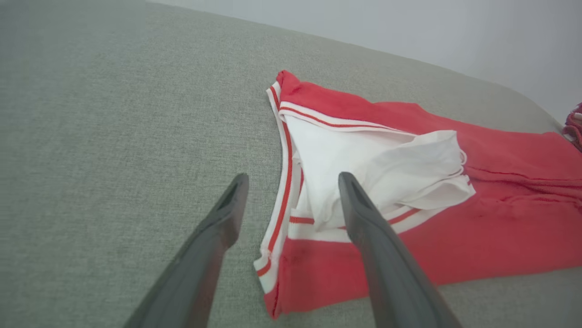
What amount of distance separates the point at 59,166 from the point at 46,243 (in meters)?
0.049

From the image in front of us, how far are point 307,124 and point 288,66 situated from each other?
0.364 feet

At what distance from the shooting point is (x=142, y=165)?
0.472 feet

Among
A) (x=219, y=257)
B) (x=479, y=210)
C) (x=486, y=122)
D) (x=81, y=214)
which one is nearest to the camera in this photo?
(x=219, y=257)

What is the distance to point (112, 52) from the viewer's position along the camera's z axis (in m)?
0.199

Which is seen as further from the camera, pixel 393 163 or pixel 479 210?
pixel 479 210

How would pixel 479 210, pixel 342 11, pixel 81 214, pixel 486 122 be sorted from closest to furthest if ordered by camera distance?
pixel 81 214
pixel 479 210
pixel 486 122
pixel 342 11

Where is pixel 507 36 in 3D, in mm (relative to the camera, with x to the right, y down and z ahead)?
(599, -376, 566)

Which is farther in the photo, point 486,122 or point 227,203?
point 486,122

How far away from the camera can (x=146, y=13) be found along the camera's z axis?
26.6 cm

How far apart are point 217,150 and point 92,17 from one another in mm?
244

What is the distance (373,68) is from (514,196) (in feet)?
0.727

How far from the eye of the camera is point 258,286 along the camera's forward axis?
126mm

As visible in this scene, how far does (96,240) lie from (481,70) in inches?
36.80

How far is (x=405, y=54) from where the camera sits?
586 millimetres

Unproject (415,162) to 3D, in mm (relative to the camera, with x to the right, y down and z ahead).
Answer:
(87, -7, 151)

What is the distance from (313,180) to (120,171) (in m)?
0.125

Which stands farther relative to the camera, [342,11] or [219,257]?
[342,11]

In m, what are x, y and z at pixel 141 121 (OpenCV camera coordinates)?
(-0.111, -0.038, 0.161)

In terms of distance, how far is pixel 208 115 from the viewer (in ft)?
0.584

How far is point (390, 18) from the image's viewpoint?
51.7 centimetres

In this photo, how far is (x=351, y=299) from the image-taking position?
131mm

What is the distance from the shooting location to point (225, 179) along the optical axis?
0.153 meters
